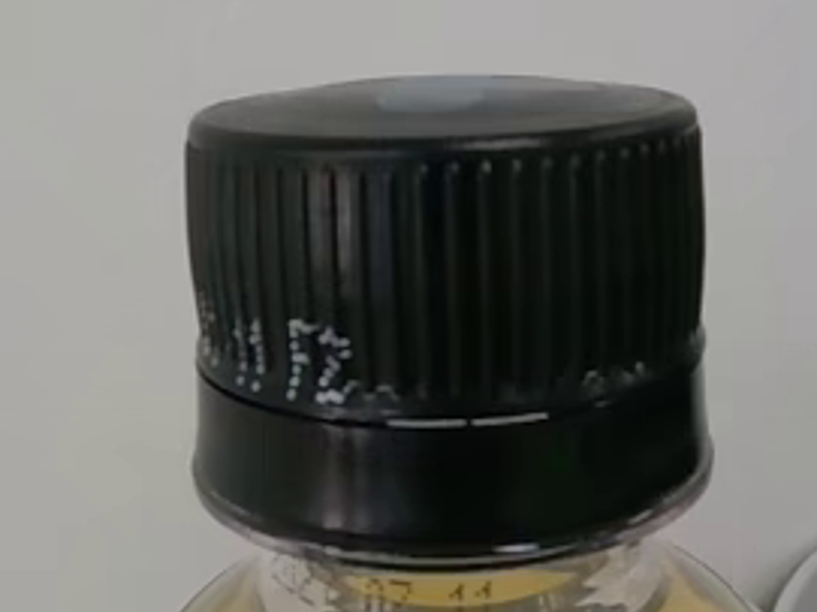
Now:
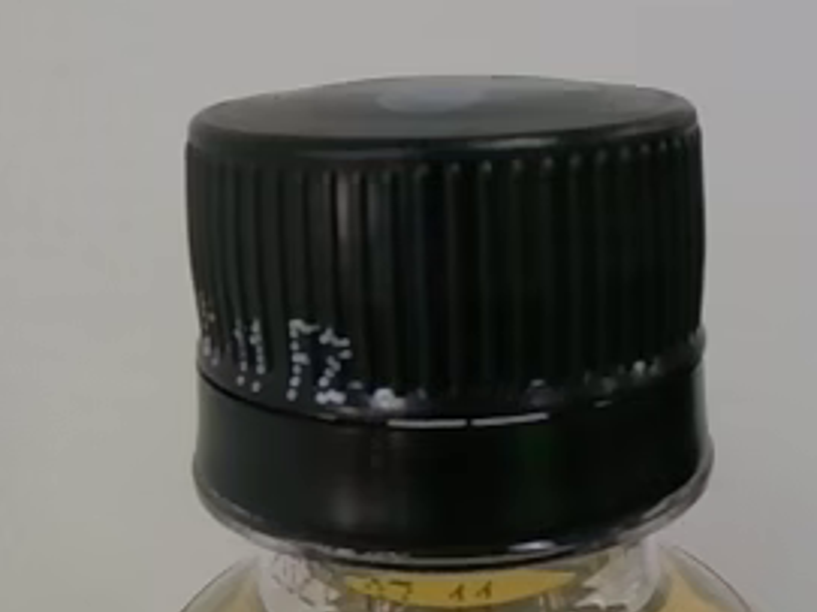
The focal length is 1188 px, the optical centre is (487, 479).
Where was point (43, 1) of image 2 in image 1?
out of view
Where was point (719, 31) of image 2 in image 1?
out of view
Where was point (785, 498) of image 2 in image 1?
out of view
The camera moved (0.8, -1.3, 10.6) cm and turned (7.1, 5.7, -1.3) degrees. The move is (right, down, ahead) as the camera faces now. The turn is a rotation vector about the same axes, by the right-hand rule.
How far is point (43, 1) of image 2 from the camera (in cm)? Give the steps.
Same point in image 1: out of view, so can't triangulate
Depth by eye ≈ 18.9 cm
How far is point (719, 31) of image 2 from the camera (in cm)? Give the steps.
Same point in image 1: out of view, so can't triangulate
Depth by eye ≈ 27.7 cm
